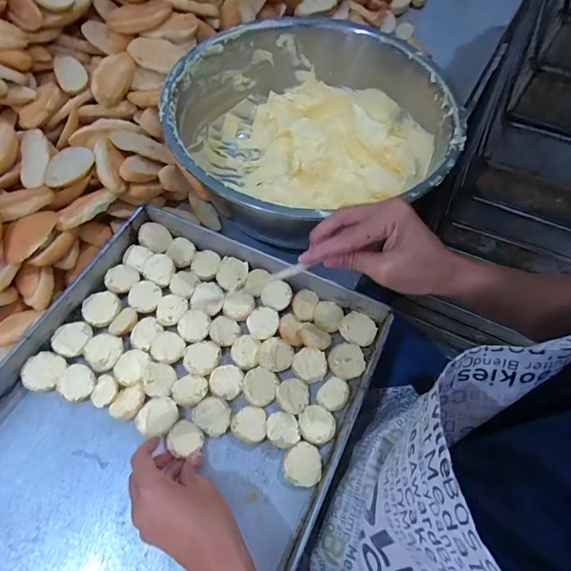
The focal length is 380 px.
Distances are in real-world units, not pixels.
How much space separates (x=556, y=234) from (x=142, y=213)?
589mm

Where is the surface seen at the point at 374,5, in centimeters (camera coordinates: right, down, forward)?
(19.1, -60.0, 83.8)

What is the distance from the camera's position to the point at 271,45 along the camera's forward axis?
1.998 ft

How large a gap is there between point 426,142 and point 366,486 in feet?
1.497

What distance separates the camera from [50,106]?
527 millimetres

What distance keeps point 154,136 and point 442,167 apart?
1.291 feet

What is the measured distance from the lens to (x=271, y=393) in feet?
1.441

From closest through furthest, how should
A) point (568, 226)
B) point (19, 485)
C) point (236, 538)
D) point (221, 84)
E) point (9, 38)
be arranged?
point (236, 538)
point (19, 485)
point (9, 38)
point (568, 226)
point (221, 84)

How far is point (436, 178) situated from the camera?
17.18 inches

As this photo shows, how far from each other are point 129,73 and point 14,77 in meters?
0.143

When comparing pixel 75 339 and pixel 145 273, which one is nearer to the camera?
pixel 75 339

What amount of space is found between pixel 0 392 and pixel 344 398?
0.377 meters

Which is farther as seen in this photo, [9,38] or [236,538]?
[9,38]

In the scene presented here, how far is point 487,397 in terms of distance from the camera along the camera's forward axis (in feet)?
0.672

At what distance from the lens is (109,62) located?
52.9cm

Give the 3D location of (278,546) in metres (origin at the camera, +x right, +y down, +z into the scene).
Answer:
(-0.008, 0.264, 0.373)

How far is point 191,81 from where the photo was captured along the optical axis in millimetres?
544

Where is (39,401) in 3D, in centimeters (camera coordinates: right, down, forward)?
(-28.4, 13.4, 43.1)

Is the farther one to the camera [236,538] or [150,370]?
[150,370]

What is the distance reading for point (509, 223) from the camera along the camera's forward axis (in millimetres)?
578

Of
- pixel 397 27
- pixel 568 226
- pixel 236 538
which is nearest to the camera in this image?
pixel 236 538

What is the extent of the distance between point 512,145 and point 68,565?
670 mm

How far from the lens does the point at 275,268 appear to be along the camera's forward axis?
1.612 ft
